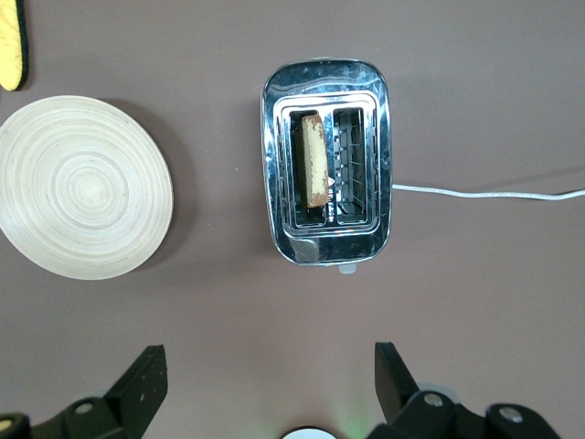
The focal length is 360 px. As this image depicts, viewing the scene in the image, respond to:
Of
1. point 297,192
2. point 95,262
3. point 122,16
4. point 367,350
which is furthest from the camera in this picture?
point 367,350

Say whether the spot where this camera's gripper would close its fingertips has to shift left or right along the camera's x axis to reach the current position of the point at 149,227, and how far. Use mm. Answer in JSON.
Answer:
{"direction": "left", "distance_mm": 231}

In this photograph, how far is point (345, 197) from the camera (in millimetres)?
465

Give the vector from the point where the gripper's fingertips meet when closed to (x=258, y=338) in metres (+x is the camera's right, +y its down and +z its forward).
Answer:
(-0.058, 0.164, 0.507)

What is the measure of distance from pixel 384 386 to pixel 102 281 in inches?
25.45

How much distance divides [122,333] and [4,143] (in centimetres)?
38.2

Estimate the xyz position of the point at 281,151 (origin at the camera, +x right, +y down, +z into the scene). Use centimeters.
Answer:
(-1.5, -8.3, 42.1)

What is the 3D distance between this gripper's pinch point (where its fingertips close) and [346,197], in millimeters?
325

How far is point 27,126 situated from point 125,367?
46.3 centimetres

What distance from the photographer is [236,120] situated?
590mm

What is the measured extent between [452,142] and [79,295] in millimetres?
724

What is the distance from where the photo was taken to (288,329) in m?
0.667

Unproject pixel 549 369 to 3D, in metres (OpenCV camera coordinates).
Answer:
(0.498, 0.289, 0.684)

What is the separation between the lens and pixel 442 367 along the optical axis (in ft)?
2.242

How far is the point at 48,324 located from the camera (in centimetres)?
66.6

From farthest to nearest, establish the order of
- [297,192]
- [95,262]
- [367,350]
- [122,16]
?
[367,350] → [95,262] → [122,16] → [297,192]

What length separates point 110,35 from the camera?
0.564 meters

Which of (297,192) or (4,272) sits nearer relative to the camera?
(297,192)

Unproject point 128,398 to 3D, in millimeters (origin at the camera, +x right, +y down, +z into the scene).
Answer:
(-55, 58, 115)

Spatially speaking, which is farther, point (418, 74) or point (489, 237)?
point (489, 237)

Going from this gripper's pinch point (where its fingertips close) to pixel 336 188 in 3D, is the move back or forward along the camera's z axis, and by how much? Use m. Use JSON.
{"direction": "forward", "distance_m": 0.280}

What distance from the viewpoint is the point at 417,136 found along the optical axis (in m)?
0.595

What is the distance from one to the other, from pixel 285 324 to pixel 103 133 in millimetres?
455

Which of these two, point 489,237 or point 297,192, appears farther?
point 489,237

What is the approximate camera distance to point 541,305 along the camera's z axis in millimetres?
658

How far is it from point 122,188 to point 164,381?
0.502m

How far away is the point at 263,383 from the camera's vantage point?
0.690 m
